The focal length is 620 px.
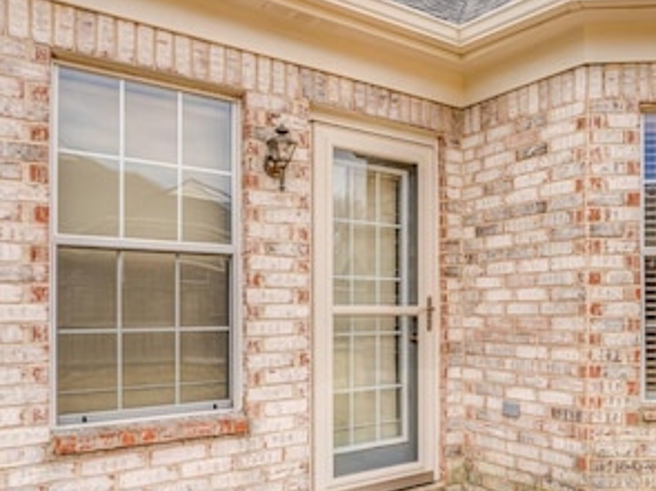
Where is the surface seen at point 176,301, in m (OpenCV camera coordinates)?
(-0.79, 0.32, 3.64)

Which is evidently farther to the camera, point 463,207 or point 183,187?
point 463,207

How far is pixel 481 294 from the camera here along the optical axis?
4235mm

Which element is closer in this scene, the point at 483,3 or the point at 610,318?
the point at 610,318

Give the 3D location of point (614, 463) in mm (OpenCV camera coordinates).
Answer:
(1695, 1293, 3300)

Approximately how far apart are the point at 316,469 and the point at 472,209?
2.07m

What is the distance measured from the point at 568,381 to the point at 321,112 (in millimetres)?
2297

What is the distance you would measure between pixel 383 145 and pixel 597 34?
5.03 ft

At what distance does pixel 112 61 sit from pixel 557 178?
2530mm

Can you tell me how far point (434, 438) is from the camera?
4.25 meters

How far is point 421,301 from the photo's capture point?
436 cm

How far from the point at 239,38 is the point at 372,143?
1018 mm

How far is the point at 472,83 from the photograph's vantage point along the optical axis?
4.48 meters

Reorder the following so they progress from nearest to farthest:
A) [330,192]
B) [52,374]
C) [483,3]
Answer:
[52,374]
[330,192]
[483,3]

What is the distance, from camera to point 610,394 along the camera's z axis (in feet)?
11.0

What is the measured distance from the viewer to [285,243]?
383cm

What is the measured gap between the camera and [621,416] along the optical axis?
3321 millimetres

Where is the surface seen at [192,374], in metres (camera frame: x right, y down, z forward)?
(-0.72, 0.73, 3.65)

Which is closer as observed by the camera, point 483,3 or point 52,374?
point 52,374

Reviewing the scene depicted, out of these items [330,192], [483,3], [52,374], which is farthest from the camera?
[483,3]

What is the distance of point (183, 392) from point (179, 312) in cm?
44

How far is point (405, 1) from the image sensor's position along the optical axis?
4.62 meters

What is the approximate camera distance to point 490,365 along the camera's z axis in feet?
13.5
